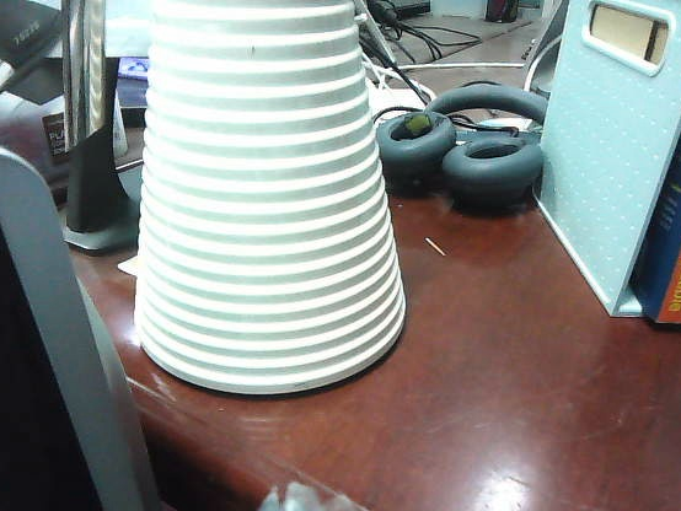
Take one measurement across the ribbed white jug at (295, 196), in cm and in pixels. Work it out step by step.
Physical size: about 12.6 cm
Opposite edges: (143, 196), (385, 196)
Apparent size = 385 - 143 = 242 px
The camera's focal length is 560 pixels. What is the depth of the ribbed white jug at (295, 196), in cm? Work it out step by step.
Distance = focal length * physical size / apparent size = 560 * 12.6 / 242 = 29.2 cm
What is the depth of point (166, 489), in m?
0.287
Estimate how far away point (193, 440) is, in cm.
27.2
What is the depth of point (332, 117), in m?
0.261
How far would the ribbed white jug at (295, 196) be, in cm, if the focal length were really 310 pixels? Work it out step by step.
Distance = focal length * physical size / apparent size = 310 * 12.6 / 242 = 16.1 cm
